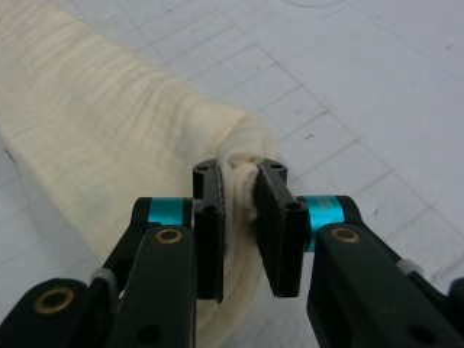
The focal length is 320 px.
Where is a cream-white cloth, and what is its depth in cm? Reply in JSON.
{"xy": [105, 126], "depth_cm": 14.4}
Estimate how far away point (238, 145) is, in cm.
11.1
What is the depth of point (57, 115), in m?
0.157
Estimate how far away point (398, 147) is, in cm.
13.5
